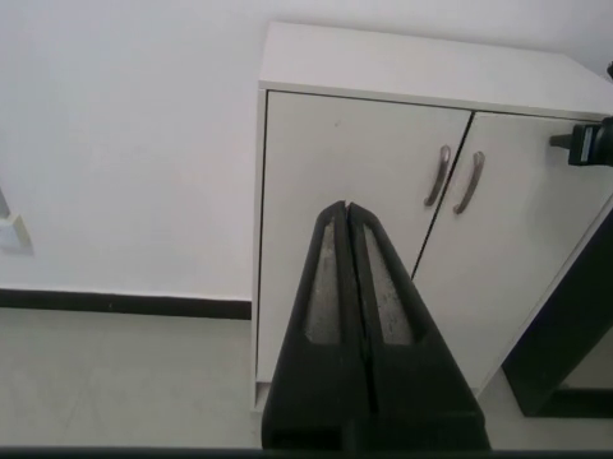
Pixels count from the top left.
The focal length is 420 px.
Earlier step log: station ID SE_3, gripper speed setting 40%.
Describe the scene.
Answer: A white two-door cabinet with curved metal handles stands against a plain white wall on a pale floor. A black gripper points toward it from the bottom of the view. Another dark object reaches in at the upper right, and part of a black frame is visible at the lower right.
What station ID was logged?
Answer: The logged station ID was SE_3.
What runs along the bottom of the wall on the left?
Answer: A black baseboard.
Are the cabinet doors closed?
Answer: Yes, both cabinet doors are closed.
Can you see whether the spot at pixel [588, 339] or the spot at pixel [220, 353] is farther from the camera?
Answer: The spot at pixel [220, 353]
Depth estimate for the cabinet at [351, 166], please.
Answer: 19.9in
